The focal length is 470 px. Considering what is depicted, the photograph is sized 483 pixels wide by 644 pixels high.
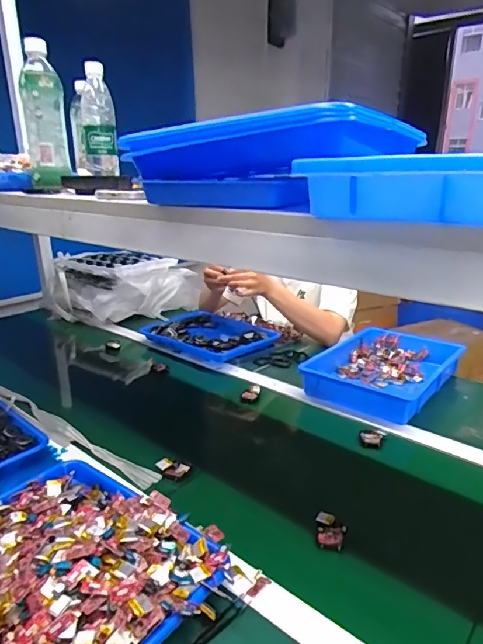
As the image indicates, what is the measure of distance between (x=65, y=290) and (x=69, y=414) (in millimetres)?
413

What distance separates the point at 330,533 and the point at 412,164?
0.465 metres

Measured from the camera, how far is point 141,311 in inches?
54.70

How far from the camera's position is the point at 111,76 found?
1573mm

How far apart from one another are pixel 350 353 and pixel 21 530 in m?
0.766

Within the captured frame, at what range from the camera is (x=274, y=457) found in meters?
1.359

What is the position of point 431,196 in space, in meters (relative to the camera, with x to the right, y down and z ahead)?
(0.124, -0.082, 0.307)

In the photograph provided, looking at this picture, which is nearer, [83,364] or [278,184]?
[278,184]

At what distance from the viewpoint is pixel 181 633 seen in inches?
17.90

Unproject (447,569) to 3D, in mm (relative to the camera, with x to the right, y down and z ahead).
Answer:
(503, 604, 1120)

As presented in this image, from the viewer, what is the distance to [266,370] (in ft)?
3.617

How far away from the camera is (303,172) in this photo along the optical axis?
1.132ft

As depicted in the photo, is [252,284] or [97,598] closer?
[97,598]

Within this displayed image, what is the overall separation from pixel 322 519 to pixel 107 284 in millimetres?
965

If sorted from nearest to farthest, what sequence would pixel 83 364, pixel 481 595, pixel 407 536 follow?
1. pixel 481 595
2. pixel 407 536
3. pixel 83 364

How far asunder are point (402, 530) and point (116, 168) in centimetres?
109.4

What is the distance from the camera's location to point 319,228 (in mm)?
368

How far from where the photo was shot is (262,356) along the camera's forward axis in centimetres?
112.0

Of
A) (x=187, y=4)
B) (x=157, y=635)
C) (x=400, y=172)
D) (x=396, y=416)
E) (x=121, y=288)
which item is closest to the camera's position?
(x=400, y=172)

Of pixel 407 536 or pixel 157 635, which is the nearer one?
pixel 157 635

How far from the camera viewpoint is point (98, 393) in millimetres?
1525

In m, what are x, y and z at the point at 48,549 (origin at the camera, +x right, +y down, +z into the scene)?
(-0.207, 0.243, 0.494)

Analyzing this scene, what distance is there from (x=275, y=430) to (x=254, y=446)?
0.268 ft
